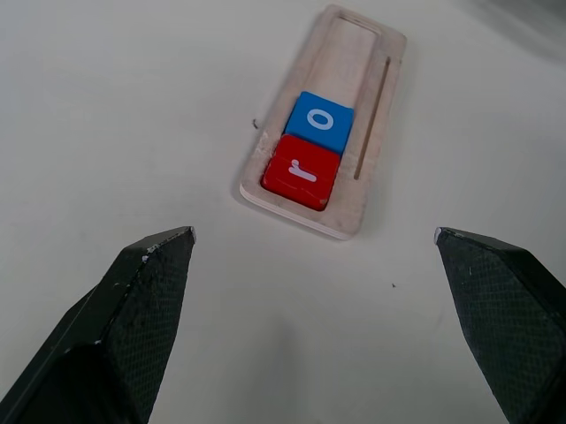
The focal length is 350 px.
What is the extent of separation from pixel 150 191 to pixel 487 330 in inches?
5.10

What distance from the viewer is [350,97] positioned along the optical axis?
20.1 centimetres

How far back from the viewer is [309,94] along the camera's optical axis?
0.617ft

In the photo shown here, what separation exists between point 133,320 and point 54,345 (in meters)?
0.013

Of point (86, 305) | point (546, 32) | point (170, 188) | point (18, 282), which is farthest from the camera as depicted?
point (546, 32)

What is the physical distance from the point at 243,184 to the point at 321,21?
0.436ft

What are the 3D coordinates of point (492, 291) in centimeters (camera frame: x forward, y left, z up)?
(7.6, -4.6, -1.7)

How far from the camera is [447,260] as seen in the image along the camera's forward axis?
0.096 m

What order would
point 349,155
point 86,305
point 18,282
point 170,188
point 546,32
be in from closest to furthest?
point 86,305 → point 18,282 → point 170,188 → point 349,155 → point 546,32

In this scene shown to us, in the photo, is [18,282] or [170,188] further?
[170,188]

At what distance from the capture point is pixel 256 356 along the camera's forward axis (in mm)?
127

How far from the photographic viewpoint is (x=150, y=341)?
0.070 meters

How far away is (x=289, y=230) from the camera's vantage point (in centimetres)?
15.6

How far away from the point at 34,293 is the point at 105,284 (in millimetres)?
80

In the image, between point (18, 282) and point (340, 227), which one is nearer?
point (18, 282)

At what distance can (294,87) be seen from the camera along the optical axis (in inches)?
7.56

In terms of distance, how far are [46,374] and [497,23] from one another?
35.3cm

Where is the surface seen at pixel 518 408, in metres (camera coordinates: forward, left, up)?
(0.067, -0.046, -0.038)

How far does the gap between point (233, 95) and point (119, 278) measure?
13.7 cm

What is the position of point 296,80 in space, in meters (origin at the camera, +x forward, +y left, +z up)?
(0.194, -0.007, 0.074)

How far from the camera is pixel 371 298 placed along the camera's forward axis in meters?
0.149

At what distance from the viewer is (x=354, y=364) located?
0.442ft

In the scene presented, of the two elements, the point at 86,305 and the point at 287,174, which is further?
the point at 287,174
